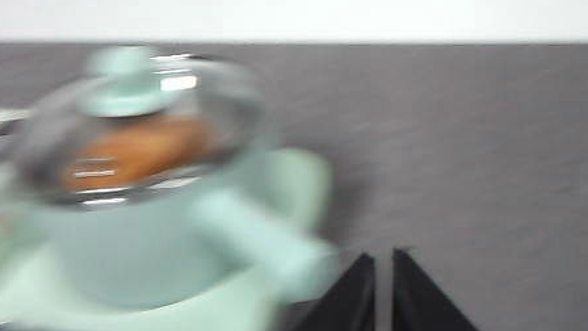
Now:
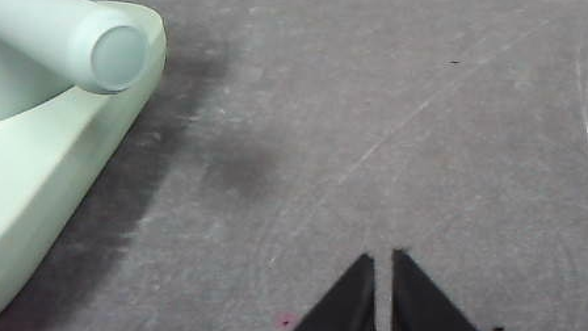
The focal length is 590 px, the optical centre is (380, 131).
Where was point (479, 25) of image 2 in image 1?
out of view
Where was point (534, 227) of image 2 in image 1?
out of view
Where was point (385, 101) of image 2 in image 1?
[504, 236]
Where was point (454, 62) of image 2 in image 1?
[566, 191]
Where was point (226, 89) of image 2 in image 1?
[369, 219]
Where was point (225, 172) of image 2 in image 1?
hidden
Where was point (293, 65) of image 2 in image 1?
[423, 191]
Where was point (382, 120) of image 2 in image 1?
[502, 258]
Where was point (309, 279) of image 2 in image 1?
out of view
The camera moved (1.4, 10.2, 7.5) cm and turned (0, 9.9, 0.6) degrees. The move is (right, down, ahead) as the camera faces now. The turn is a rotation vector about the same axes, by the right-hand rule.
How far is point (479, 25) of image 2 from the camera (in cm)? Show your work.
Same point in image 1: out of view, so can't triangulate
Depth ≈ 50.5 cm
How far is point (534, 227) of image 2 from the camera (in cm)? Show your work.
Same point in image 1: out of view, so can't triangulate
Depth ≈ 30.1 cm
